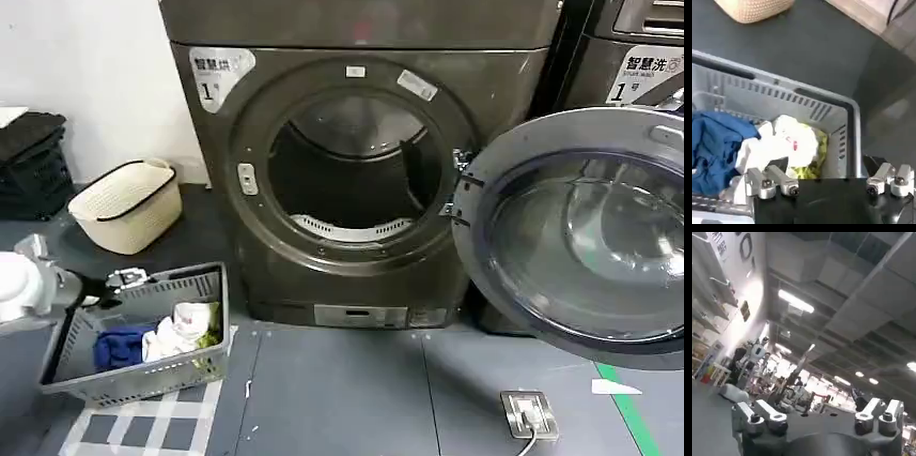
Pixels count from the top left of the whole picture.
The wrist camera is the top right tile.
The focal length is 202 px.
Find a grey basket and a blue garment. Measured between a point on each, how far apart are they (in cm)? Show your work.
Grey basket: at (746, 91), depth ≈ 51.0 cm
Blue garment: at (712, 146), depth ≈ 47.6 cm
Gap across the image ≈ 15.1 cm
Depth gap = 51.0 - 47.6 = 3.4 cm
Straight-line distance = sqrt(gap across the image^2 + depth gap^2) = sqrt(15.1^2 + 3.4^2) = 15.5 cm
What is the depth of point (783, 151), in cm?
52.0
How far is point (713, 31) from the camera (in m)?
0.771
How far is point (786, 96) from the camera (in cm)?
51.5
